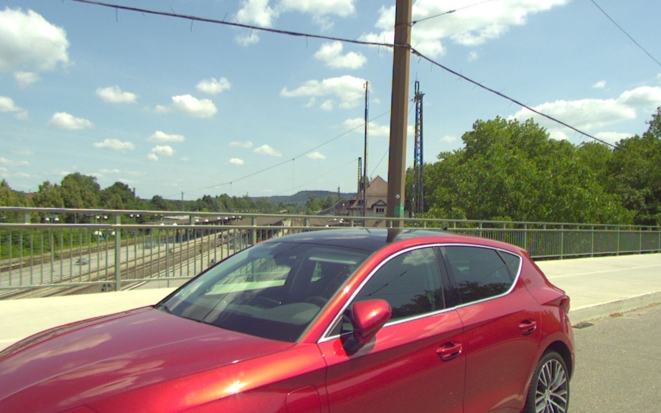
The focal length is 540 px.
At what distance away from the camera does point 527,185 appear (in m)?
27.2

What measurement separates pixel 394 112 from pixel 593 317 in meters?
6.66

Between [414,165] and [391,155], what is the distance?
90.4ft

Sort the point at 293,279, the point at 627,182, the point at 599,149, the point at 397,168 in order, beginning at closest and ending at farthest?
the point at 293,279 < the point at 397,168 < the point at 627,182 < the point at 599,149

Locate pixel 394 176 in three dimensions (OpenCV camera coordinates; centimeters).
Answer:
(157, -72, 1348)

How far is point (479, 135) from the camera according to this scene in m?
72.2

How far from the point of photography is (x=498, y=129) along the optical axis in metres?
70.2

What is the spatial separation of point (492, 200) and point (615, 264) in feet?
31.0

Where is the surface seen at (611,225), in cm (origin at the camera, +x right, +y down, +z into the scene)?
(1262, 85, 2484)

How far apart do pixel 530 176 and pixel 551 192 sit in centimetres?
202

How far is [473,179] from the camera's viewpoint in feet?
95.0

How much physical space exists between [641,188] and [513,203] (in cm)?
2711

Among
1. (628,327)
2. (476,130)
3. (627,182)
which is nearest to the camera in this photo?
(628,327)

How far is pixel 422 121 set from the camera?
1597 inches

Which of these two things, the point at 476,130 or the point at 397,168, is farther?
the point at 476,130

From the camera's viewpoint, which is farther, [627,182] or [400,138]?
[627,182]

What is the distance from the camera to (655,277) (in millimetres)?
13701

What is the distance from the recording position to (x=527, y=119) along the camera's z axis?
76.0m

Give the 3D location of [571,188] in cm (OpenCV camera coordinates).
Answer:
(1125, -82, 2575)

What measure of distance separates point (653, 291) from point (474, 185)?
53.2ft

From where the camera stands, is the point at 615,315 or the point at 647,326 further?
the point at 615,315

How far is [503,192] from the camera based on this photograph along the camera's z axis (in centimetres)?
2622

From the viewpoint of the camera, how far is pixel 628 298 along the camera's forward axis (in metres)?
10.2
